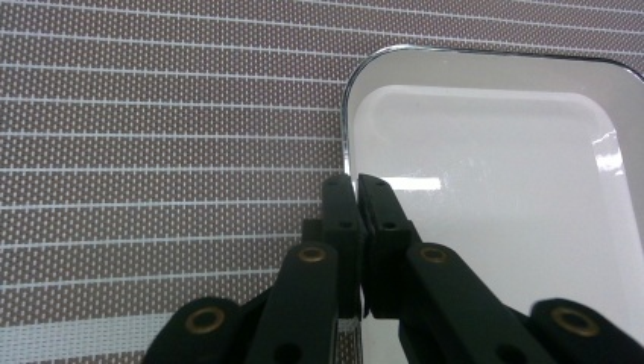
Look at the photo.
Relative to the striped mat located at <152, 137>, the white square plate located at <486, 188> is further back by 0.02 m.
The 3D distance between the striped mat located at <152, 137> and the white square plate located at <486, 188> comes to 0.14 m.
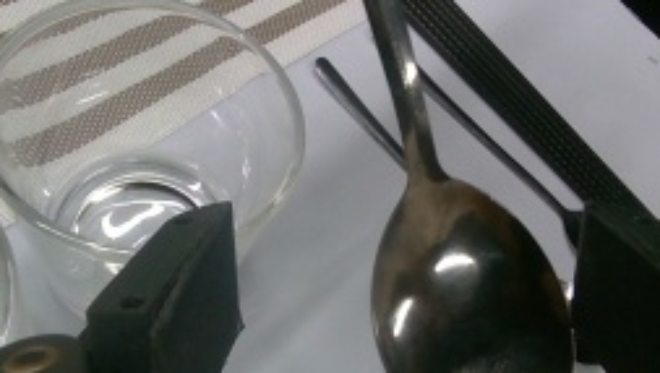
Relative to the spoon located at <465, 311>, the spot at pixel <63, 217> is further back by 0.10 m.
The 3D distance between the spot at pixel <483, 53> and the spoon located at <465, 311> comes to 0.25 m.
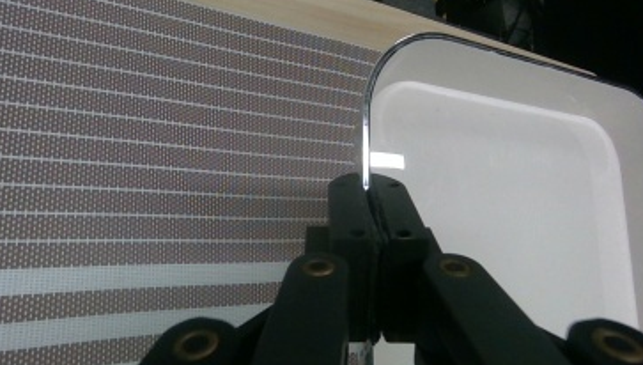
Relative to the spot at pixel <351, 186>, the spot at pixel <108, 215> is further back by 0.08 m.
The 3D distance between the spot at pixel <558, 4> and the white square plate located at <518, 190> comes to 1.47 m.
